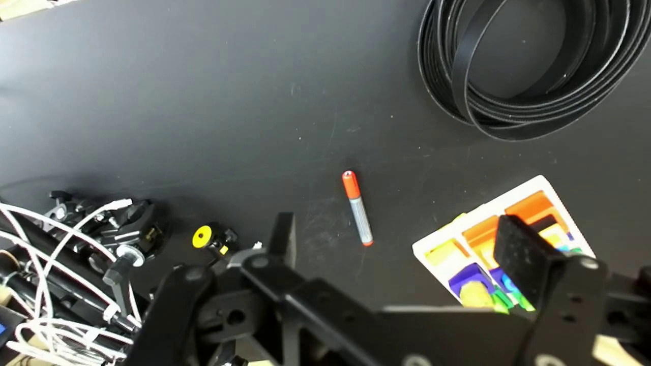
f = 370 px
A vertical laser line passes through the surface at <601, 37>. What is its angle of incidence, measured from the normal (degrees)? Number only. 86
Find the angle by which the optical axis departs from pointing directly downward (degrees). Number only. 33
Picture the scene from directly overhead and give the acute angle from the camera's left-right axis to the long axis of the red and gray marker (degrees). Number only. 74
